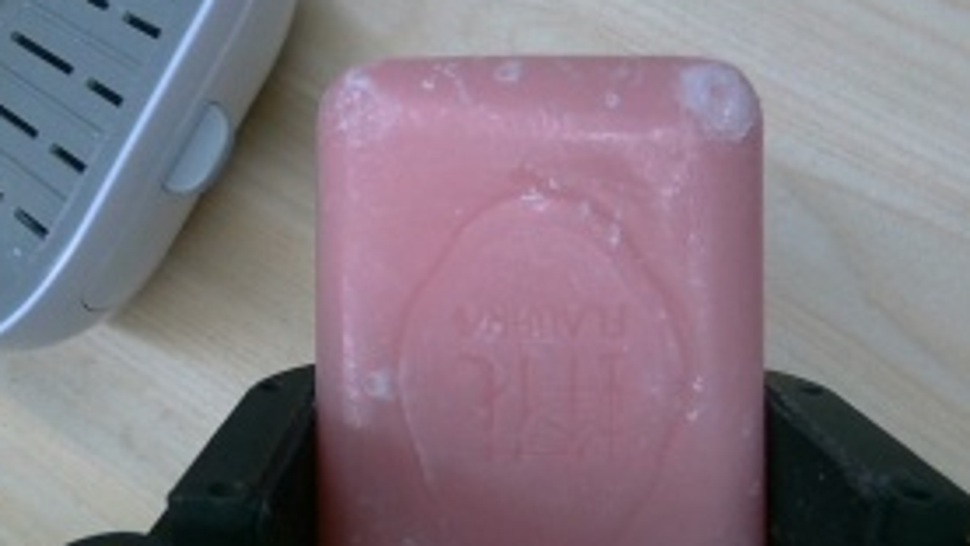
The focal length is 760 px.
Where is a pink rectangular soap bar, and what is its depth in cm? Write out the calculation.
Pixel: (544, 183)
Opposite edges: (320, 385), (761, 385)
Size in the image = 761 − 320 = 441 px
Physical size ≈ 4.9 cm
Distance from the camera = focal length × physical size ÷ size in the image = 760 × 4.9 ÷ 441 = 8.4 cm
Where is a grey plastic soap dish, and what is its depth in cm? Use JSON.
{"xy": [68, 78], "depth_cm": 17.1}
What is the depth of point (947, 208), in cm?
17.0
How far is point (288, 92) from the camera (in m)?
0.20
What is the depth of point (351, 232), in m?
0.08
